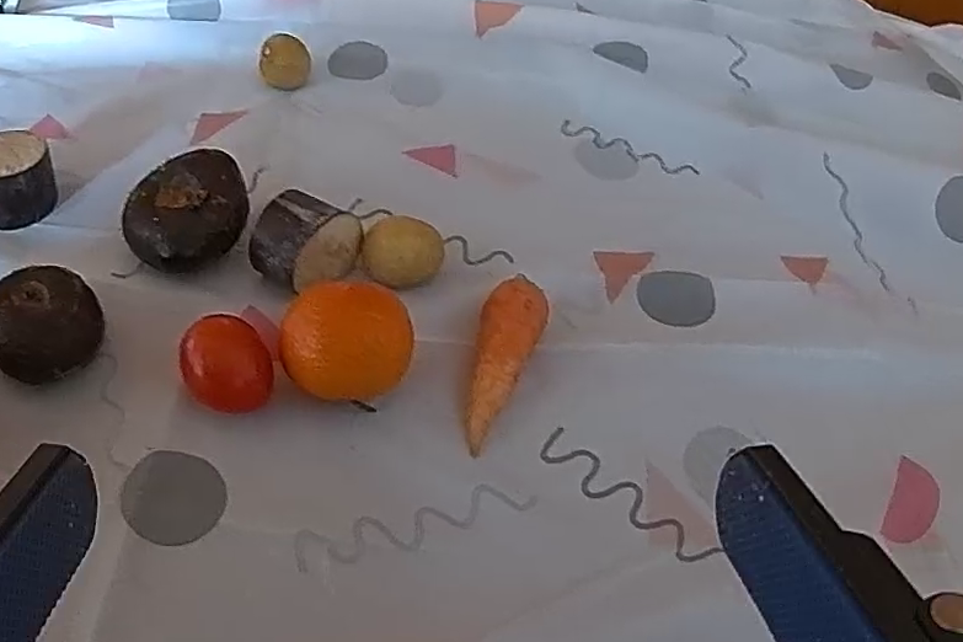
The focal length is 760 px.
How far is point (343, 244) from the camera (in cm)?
25.6
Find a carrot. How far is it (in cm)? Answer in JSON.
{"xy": [513, 324], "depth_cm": 23.6}
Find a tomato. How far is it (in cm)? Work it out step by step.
Position in the image: (225, 357)
Edges: (226, 315), (226, 412)
Size in pixels = 412 - 315 = 97 px
Actual size ≈ 2.8 cm
Distance = focal length · actual size / size in pixels = 760 · 2.8 / 97 = 21.9 cm
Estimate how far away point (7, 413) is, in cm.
20.8
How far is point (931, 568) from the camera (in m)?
0.175
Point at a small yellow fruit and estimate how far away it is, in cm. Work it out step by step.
Position in the image: (404, 251)
Edges: (362, 252), (444, 252)
Size in pixels = 444 - 362 = 82 px
Actual size ≈ 2.9 cm
Distance = focal length · actual size / size in pixels = 760 · 2.9 / 82 = 26.9 cm
